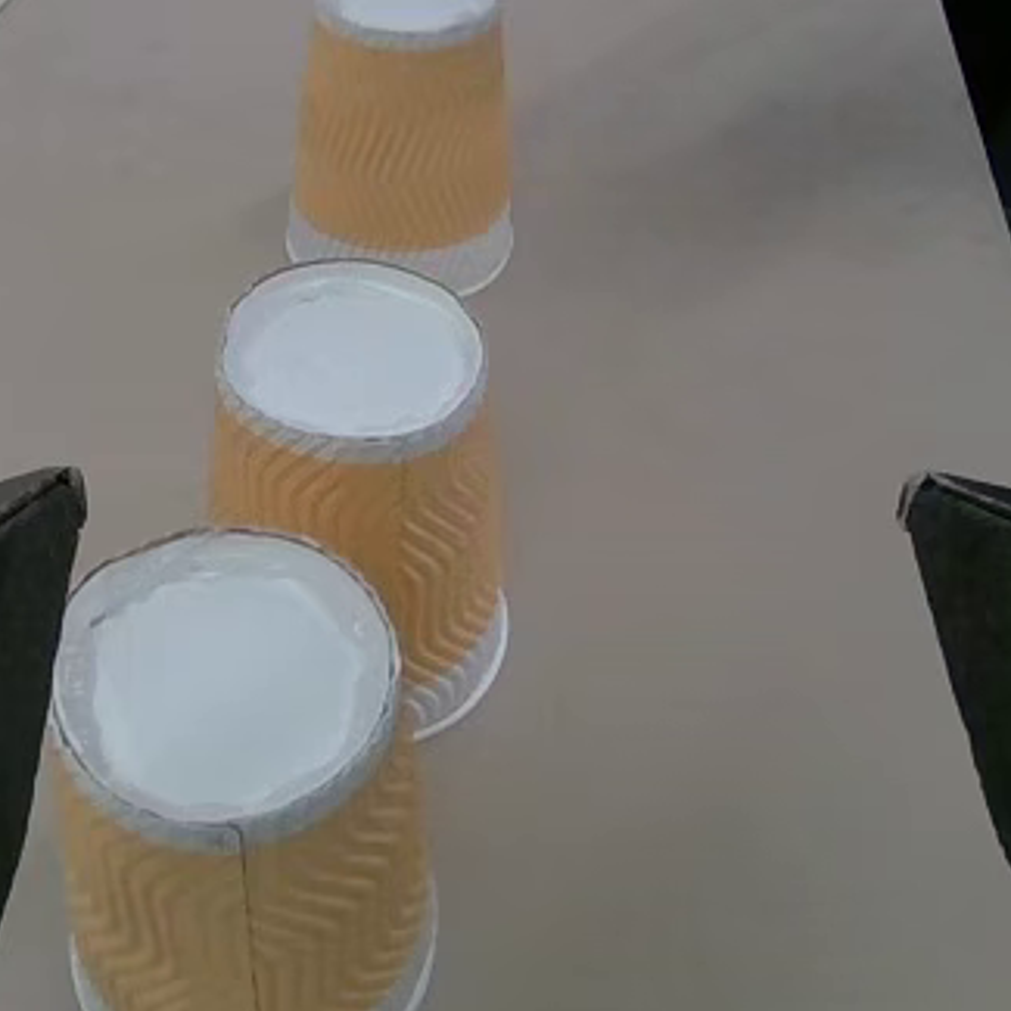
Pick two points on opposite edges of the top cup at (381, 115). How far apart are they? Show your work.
True size: about 6.0 cm
Opposite edges: (301, 106), (509, 130)
Size in the image = sqrt((509 - 301)^2 + (130 - 106)^2) = 209 px
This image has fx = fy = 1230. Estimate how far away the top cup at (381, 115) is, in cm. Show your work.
Distance from the camera = focal length * true size / size in the image = 1230 * 6.0 / 209 = 35.3 cm
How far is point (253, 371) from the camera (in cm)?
22.5
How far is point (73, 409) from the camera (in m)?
0.334
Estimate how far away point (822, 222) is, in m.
0.406
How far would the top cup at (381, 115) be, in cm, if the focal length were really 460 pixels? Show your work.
Distance from the camera = focal length * true size / size in the image = 460 * 6.0 / 209 = 13.2 cm
